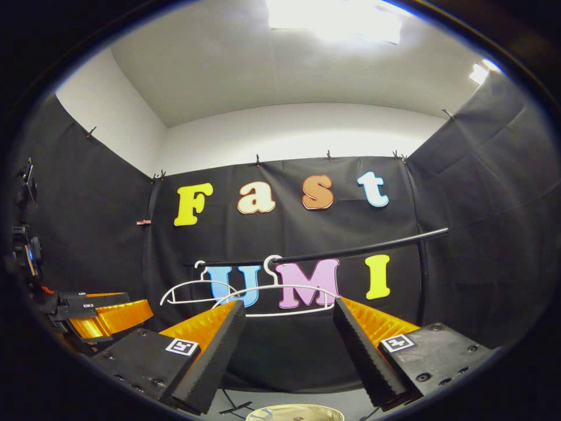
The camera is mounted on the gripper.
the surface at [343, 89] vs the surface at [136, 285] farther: surface at [343, 89]
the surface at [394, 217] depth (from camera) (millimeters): 1004
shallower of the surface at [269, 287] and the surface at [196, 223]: surface at [269, 287]
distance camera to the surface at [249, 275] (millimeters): 940
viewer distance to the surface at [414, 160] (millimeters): 1099
